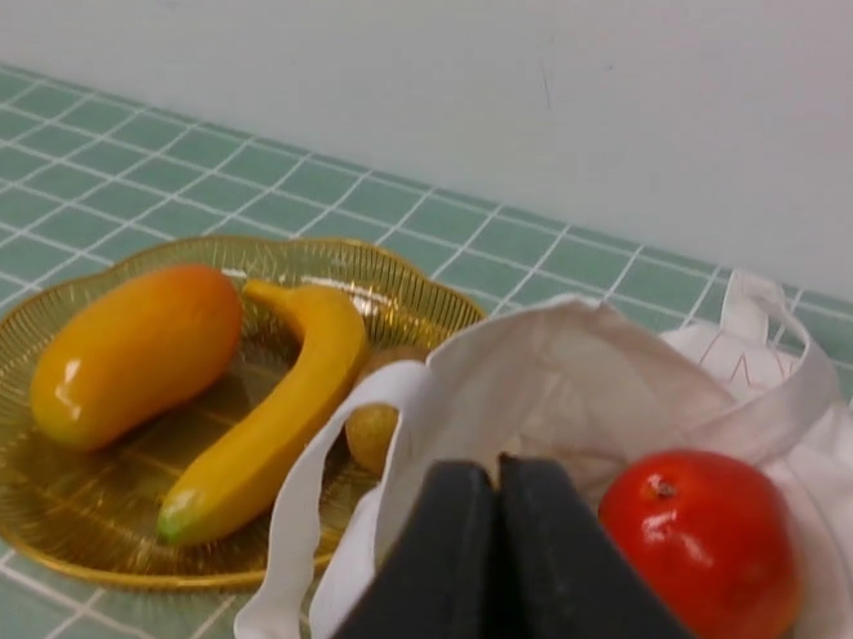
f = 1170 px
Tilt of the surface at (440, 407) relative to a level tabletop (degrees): 84
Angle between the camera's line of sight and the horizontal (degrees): 36
